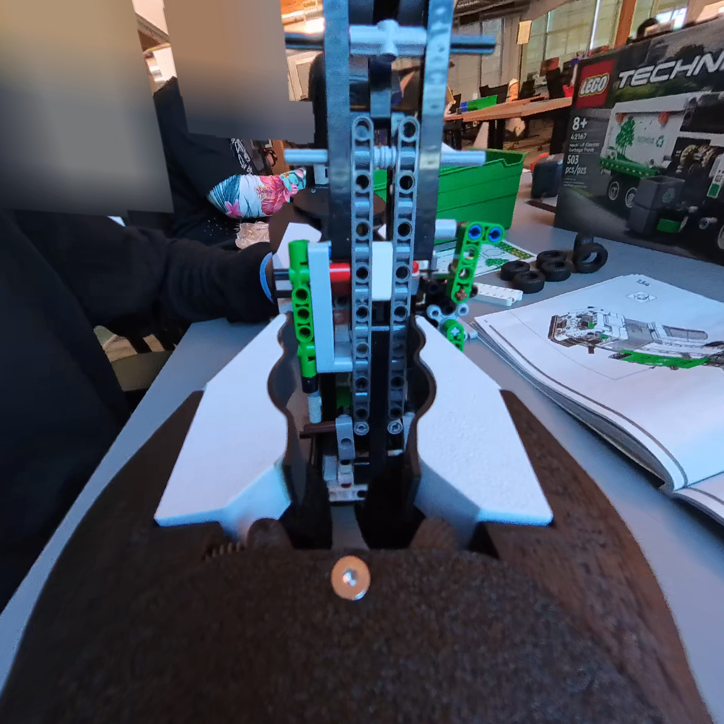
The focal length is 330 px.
Check whether the distance from the camera to point (179, 498) is below 120 mm. Write 1 for yes and 0 for no. -> 1
Point (266, 181) closer than 1900 mm to the lens? Write 1 for yes and 0 for no. -> 1
Along the viewing direction, how far away is point (591, 140)? I need it in millimetres. Reply in plain English. -> The camera's distance to point (591, 140) comes out to 389 mm.
